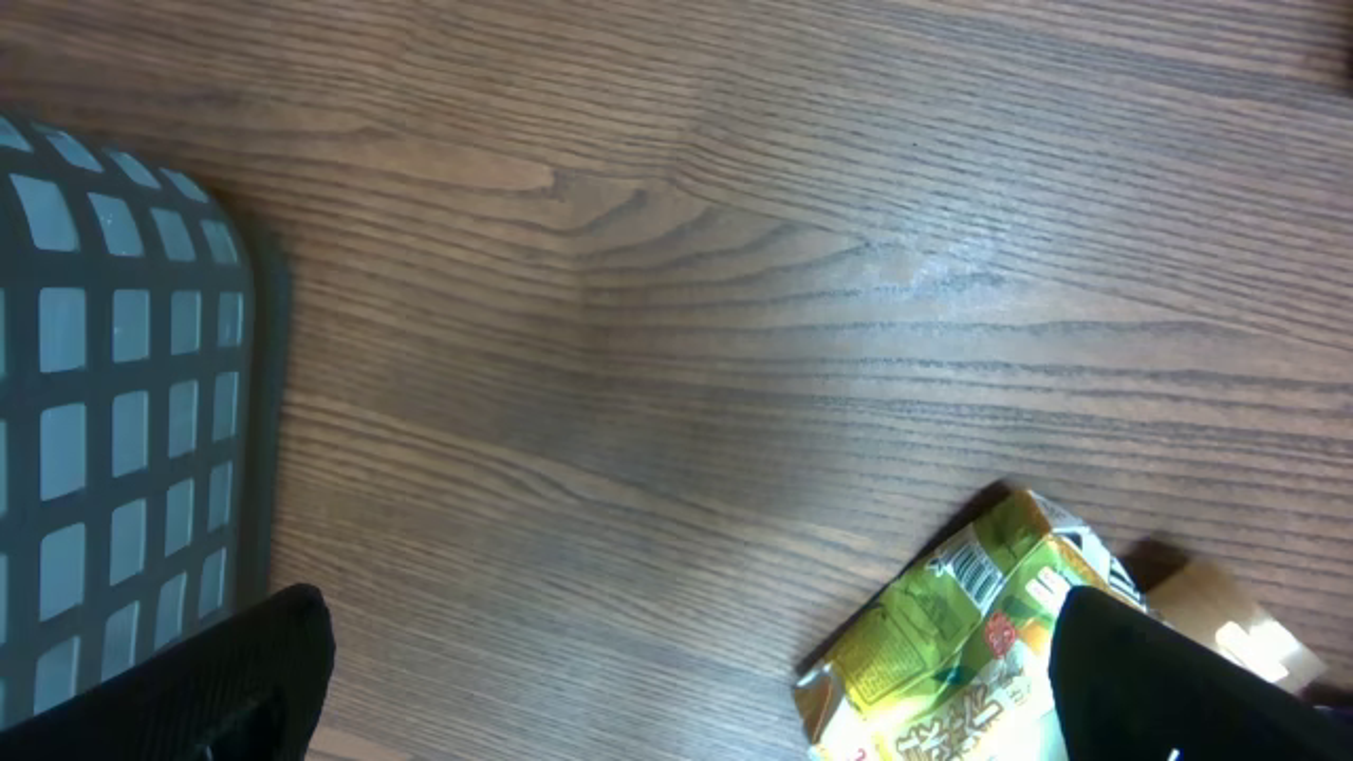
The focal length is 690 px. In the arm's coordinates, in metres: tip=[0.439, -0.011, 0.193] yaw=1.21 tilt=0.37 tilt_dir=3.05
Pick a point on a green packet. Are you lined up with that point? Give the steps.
Green packet: at (922, 690)
Going straight down, the gripper lands at: (725, 415)
Error right in the image ≈ 0.078 m
Error up in the image ≈ -0.097 m
Image right, in the arm's axes = (cos(yaw), sin(yaw)) = (cos(1.21), sin(1.21)) = (0.353, 0.936)
Image up, in the arm's axes = (-sin(yaw), cos(yaw)) = (-0.936, 0.353)
Move = error right · image right + error up · image up = 0.078 · (0.353, 0.936) + (-0.097) · (-0.936, 0.353) = (0.118, 0.039) m
Target = tip + move = (0.439, -0.011) + (0.118, 0.039) = (0.557, 0.028) m
Distance to move = √(0.118² + 0.039²) = 0.124 m
Lined up (within 0.02 m)? 0.124 ≥ 0.02, so no
